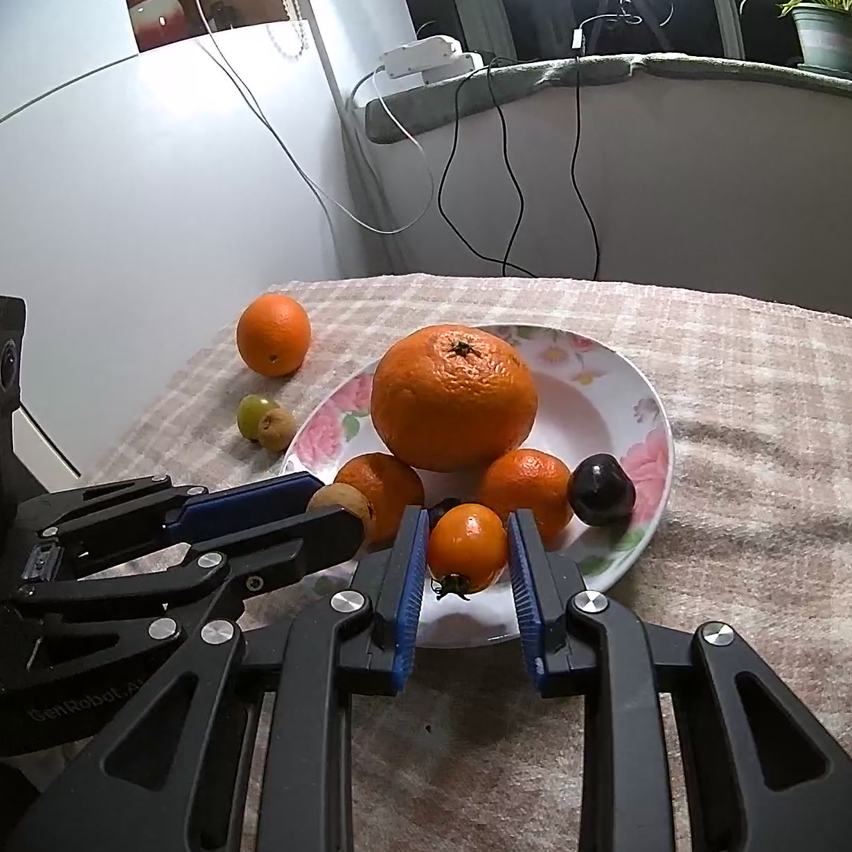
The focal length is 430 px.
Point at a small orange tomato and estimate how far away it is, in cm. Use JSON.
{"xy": [466, 544], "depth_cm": 11.0}
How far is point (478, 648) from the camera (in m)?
0.141
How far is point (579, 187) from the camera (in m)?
0.502
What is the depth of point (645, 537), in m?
0.126
